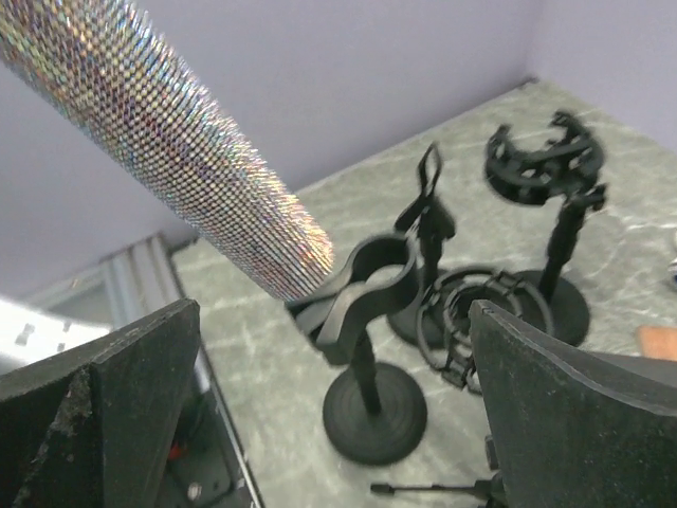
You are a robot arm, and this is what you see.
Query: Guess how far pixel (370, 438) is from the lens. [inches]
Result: 18.0 inches
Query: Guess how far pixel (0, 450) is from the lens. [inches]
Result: 2.6 inches
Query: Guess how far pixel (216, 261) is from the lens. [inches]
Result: 25.8 inches
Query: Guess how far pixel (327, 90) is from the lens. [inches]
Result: 26.3 inches
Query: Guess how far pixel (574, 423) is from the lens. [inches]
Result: 3.0 inches
